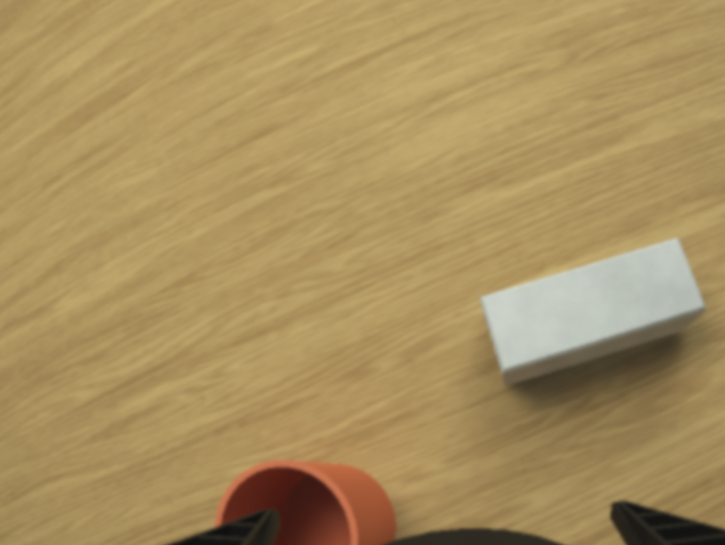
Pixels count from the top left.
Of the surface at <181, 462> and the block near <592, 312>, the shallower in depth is the block near <592, 312>.
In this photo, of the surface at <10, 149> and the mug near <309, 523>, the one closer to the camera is the mug near <309, 523>.
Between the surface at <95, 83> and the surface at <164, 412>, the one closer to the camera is the surface at <164, 412>.
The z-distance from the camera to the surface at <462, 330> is 328 millimeters.
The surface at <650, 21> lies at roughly 363 millimeters from the camera.
